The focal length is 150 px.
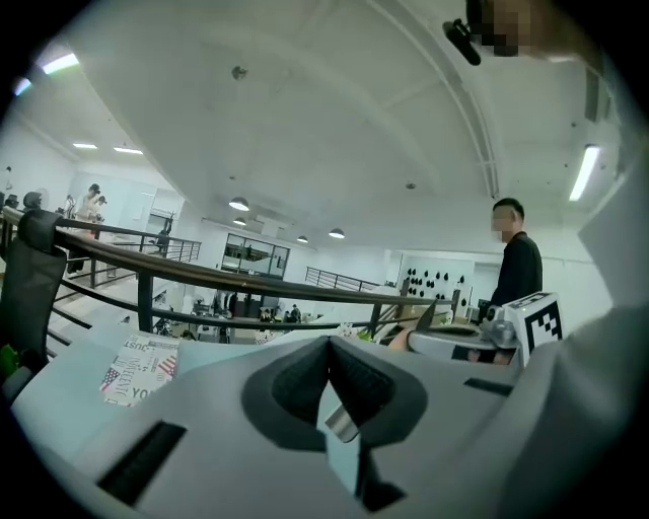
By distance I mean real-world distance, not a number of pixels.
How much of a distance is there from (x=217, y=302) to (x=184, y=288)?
1.394m

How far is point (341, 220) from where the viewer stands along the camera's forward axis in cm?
581.0

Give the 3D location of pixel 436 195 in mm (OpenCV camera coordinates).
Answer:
(2892, -1704, 3258)

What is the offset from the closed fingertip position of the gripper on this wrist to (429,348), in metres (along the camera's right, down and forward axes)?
(0.121, 0.054, 0.041)

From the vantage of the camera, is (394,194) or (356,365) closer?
(356,365)

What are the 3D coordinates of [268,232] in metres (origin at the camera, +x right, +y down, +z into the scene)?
(-2.446, -1.238, 6.389)

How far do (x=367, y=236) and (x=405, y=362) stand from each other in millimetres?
5197

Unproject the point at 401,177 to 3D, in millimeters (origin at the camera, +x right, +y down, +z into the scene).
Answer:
(1763, -1918, 3060)

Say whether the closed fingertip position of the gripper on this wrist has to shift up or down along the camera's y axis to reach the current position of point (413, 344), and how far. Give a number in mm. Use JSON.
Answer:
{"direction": "down", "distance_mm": 55}

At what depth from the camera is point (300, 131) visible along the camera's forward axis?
2299 millimetres

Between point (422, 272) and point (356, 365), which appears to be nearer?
point (356, 365)

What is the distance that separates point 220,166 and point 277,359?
189.96 inches

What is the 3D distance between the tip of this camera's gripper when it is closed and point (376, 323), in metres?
1.165

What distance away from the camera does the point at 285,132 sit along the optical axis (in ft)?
7.625

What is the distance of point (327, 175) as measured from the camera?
140.11 inches

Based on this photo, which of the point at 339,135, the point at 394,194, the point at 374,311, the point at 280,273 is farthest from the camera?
the point at 280,273

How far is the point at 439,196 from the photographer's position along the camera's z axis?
326.0cm

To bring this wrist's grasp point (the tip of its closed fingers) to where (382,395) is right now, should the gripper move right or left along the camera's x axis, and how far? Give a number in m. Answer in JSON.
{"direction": "right", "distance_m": 0.019}

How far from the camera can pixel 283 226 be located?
6.533 metres

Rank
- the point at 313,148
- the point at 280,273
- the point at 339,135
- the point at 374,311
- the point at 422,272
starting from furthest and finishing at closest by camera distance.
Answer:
the point at 280,273
the point at 422,272
the point at 313,148
the point at 339,135
the point at 374,311

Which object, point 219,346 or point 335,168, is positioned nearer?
point 219,346

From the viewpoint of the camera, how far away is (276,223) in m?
6.320

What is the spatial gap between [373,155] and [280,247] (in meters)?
5.518

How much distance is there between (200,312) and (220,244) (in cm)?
288.5

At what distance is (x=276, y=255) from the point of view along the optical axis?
689.3cm

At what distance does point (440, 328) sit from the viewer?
194 mm

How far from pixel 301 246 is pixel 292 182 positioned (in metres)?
3.516
